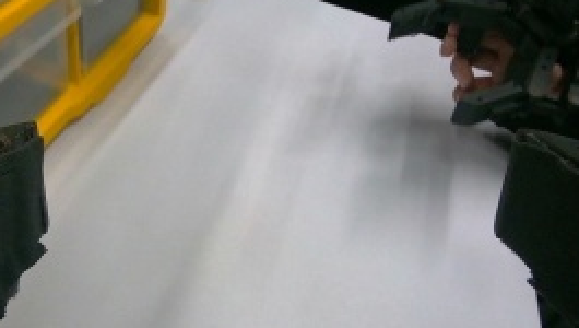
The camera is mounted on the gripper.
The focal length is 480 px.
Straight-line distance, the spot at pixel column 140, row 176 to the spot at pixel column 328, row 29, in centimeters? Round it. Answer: ~29 cm
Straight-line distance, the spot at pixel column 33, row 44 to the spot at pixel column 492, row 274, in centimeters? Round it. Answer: ~33 cm
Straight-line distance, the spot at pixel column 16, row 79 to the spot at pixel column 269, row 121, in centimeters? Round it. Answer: ~20 cm
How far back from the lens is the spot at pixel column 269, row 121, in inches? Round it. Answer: ~16 in
